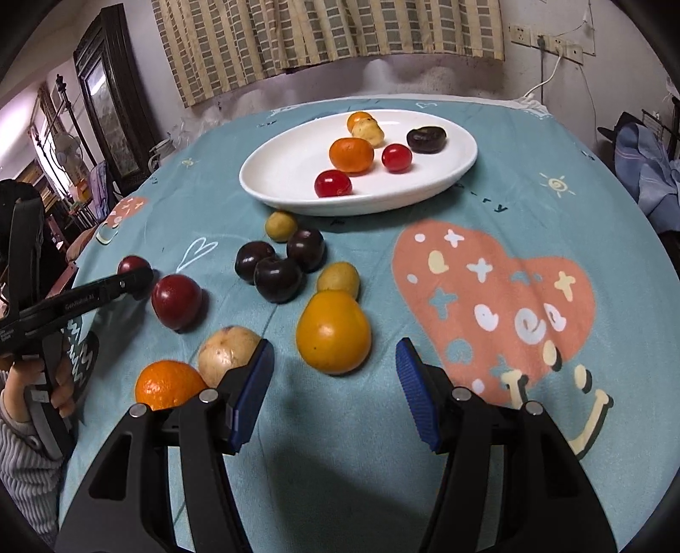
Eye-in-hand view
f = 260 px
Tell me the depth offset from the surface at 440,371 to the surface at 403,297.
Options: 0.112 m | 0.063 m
0.063 m
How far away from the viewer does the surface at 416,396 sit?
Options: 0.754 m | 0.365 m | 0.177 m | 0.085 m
0.085 m
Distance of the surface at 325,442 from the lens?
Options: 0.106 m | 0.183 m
0.106 m
